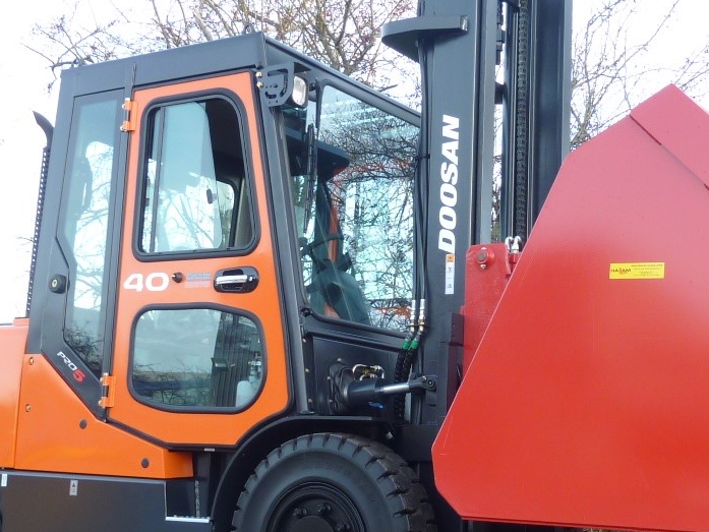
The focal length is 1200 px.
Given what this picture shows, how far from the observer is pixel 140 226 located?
5.83m

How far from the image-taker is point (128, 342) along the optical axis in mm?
5752

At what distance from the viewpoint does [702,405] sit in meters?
3.83

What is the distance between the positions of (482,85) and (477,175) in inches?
16.5

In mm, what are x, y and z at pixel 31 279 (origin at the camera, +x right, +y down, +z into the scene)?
(-1643, 67, 6321)

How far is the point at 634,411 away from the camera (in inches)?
156

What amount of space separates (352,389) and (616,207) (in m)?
1.62

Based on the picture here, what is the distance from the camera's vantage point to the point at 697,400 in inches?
152

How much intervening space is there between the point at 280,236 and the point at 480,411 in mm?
1439

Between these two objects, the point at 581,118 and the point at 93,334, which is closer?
the point at 93,334

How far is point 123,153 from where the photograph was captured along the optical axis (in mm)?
5962

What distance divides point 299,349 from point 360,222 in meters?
0.83

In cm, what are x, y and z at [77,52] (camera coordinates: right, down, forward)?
(-270, -210, 1213)

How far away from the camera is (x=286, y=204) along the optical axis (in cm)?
533

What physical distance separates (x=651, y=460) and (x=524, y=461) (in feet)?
1.57

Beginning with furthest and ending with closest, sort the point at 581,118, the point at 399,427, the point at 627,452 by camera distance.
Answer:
1. the point at 581,118
2. the point at 399,427
3. the point at 627,452

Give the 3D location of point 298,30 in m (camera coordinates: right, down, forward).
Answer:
(-0.53, -2.26, 11.63)

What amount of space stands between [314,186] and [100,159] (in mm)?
1218

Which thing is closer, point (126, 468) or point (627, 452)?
point (627, 452)

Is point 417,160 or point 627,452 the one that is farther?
point 417,160

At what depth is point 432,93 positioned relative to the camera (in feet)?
17.5

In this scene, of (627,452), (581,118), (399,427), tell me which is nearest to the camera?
(627,452)

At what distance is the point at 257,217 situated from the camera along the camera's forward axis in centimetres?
538
